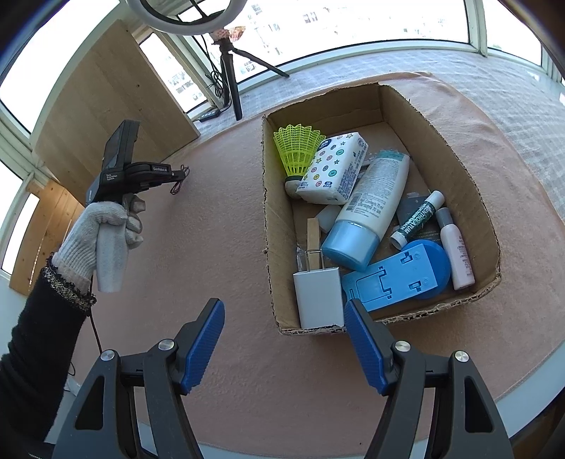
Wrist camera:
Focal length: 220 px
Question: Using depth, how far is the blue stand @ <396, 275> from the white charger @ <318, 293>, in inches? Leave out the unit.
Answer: 2.5

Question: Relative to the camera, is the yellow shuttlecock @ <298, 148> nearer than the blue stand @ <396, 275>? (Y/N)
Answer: N

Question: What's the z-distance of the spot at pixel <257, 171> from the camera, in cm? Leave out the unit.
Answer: 30.3

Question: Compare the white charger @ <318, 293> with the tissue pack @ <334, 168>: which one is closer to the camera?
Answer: white charger

